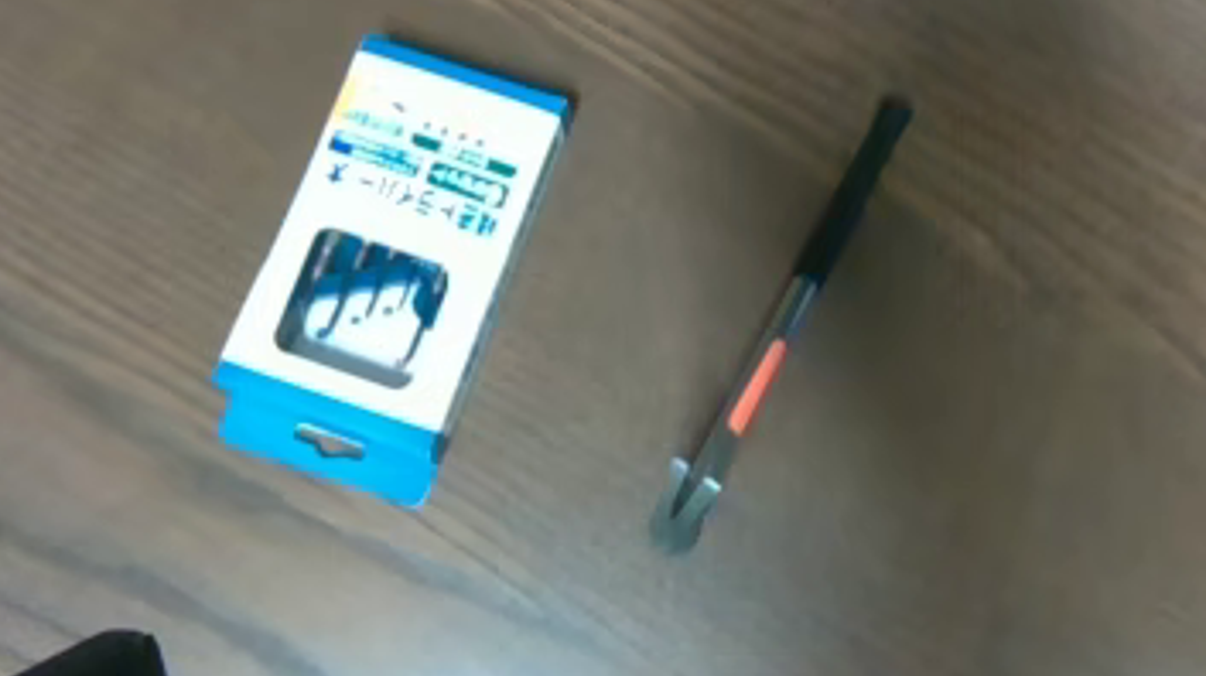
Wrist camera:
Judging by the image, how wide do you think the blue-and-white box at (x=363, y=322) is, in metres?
About 0.08 m.

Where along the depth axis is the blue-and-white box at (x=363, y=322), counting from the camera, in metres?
About 0.38 m.

